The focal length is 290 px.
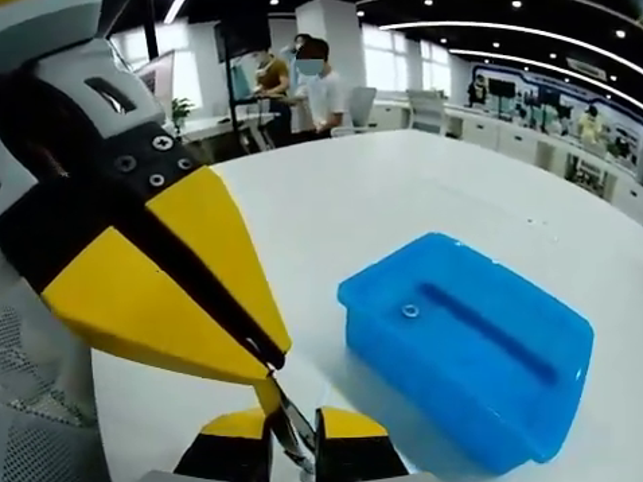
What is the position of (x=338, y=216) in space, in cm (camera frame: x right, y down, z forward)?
(2.3, -3.4, 38.9)

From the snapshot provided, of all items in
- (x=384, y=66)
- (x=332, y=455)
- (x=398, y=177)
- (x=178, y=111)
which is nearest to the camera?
(x=332, y=455)

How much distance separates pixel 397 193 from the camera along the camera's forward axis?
1.511 ft

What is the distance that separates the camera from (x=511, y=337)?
184 millimetres

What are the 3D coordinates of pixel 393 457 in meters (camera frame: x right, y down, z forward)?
(0.022, 0.059, 0.060)

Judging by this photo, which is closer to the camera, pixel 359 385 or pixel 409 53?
pixel 359 385

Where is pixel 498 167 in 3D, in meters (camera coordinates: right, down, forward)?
(0.479, -0.206, 0.644)

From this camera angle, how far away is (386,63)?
4184 mm

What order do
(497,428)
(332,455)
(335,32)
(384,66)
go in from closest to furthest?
(332,455)
(497,428)
(335,32)
(384,66)

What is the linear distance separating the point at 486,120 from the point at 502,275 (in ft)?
8.363

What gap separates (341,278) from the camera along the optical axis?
273 millimetres

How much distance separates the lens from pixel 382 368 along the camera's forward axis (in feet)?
0.562

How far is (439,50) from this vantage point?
4.499 meters

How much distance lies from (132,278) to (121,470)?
17.7 centimetres

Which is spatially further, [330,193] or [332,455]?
[330,193]

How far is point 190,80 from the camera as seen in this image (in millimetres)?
3224

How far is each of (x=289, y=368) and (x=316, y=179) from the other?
399 millimetres

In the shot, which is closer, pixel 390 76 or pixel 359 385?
pixel 359 385

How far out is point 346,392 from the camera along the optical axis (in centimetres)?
16.8

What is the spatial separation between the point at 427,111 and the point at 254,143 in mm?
1650

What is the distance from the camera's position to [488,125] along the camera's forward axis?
2050mm

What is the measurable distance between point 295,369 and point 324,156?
57.9cm

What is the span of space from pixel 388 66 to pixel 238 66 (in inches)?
145.42
